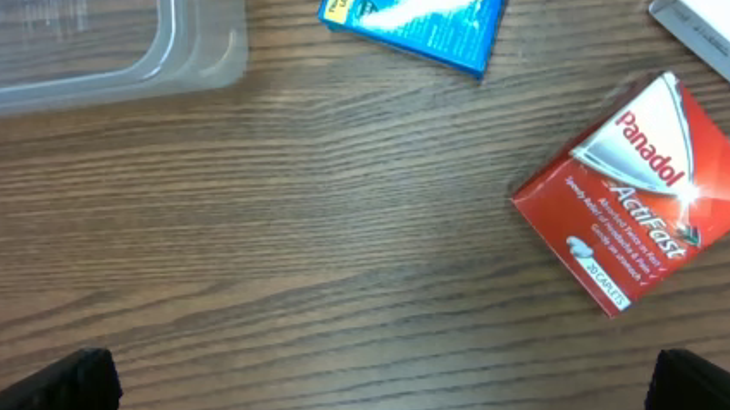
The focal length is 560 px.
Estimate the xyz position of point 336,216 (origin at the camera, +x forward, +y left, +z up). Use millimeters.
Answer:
(293, 14, -6)

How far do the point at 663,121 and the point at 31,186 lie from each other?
33.1cm

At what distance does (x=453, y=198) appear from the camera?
11.08 inches

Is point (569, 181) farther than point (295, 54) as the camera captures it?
No

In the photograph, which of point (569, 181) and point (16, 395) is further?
point (569, 181)

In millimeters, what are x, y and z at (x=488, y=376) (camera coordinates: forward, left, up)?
(287, -63, -87)

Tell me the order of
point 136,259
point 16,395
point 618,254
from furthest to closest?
1. point 136,259
2. point 618,254
3. point 16,395

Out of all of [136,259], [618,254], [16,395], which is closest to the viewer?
[16,395]

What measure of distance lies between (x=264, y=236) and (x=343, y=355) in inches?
2.97

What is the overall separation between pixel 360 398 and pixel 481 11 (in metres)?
0.204

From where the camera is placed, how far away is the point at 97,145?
0.312 metres

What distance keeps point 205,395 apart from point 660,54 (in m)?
0.294

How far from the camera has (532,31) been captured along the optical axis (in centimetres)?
26.6

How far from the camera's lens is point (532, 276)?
278 millimetres

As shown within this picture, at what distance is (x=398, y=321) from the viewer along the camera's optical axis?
0.959 ft

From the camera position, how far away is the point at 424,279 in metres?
0.288

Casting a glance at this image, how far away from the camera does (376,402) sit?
0.299 meters

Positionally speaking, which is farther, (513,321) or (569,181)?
(513,321)

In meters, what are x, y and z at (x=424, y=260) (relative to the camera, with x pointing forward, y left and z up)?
(0.287, -0.031, -0.028)

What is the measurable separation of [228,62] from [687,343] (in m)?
0.261

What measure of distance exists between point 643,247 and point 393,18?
0.487ft

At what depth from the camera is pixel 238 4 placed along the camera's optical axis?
28.0 cm

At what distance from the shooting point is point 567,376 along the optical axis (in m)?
0.280
